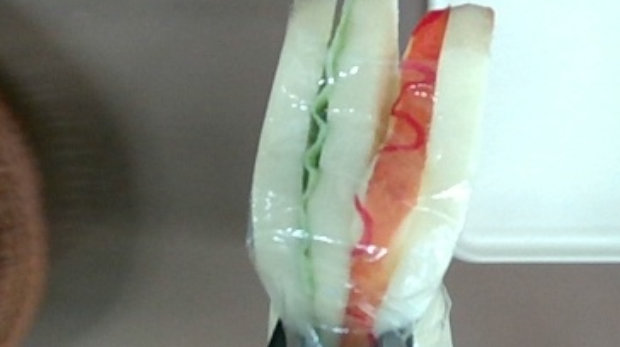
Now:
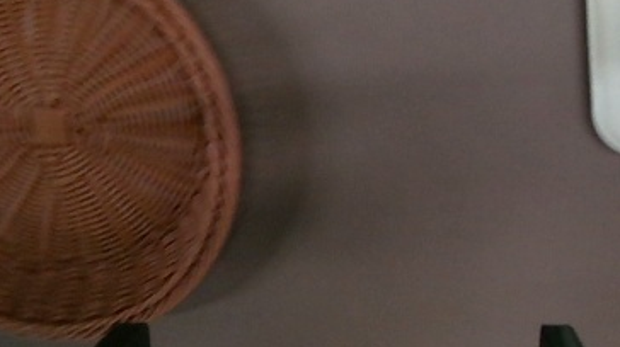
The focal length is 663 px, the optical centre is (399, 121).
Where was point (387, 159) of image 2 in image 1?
[219, 237]
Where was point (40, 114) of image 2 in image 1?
out of view
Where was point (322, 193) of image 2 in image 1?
[151, 264]
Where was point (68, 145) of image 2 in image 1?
out of view
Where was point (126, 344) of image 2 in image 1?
on the gripper
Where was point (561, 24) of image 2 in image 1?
hidden
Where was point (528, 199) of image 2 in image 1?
hidden
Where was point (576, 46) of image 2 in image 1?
hidden
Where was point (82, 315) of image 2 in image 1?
out of view
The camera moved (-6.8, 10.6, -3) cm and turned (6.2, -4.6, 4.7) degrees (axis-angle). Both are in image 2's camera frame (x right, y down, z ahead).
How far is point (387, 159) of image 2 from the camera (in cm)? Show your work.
Match in image 1: (219, 237)
Lens distortion: small
With the camera's turn undone = (219, 237) rotated by (-6.2, 4.6, -4.7) degrees = (284, 322)
Shift in y = 322 - 159 = 163 px
Pixels from centre = 322 - 121 = 201 px
Depth = (focal length × move down - pixels from centre × move ahead) / shift = (663 × 10.6 - 201 × (-3)) / 163 = (7027.8 - (-603)) / 163 = 7630.8 / 163 = 46.8 cm
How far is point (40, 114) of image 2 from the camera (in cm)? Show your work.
Match in image 1: out of view, so can't triangulate
Depth by eye ≈ 46.3 cm
